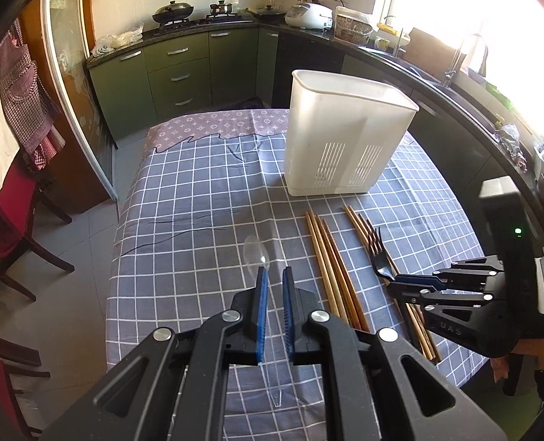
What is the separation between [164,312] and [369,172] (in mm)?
305

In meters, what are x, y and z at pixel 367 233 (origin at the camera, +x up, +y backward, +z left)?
(-0.017, -0.271, -0.127)

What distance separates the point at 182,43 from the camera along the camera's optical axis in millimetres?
1030

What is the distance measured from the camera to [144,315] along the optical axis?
0.194 metres

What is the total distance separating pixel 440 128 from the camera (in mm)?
598

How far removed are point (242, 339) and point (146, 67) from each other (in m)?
1.680

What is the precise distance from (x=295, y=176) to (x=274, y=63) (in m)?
1.487

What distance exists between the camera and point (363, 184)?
29.3cm

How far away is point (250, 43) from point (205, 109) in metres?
0.684

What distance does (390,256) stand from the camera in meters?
0.253

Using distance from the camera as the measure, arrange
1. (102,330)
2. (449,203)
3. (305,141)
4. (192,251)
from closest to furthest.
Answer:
(305,141) < (192,251) < (449,203) < (102,330)

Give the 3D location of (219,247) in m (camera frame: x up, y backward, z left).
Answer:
(-0.031, -0.249, 0.061)

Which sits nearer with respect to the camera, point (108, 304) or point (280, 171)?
point (108, 304)

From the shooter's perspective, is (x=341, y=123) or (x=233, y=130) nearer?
(x=341, y=123)

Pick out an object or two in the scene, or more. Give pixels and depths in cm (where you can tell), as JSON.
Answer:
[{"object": "clear plastic spoon", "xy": [256, 253]}, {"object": "fork", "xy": [379, 258], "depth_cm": 24.9}, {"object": "checked tablecloth", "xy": [190, 208], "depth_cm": 27.6}, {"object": "dark counter", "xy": [454, 95]}, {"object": "white slotted utensil holder", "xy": [347, 141], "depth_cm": 21.8}]

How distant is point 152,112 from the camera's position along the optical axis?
1356 millimetres

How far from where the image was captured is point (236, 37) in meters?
1.178

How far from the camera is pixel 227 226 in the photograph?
0.870 ft
